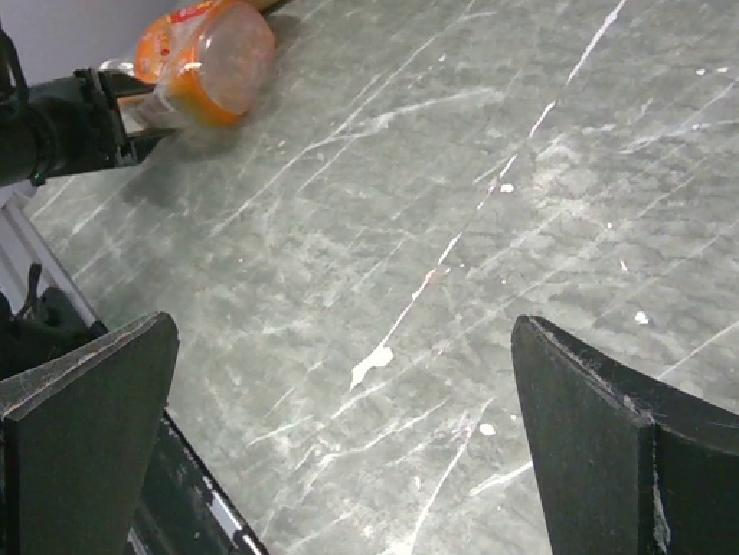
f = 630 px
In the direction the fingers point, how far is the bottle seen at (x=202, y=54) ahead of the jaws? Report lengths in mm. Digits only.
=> 362
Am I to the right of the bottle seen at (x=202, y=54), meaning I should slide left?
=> yes
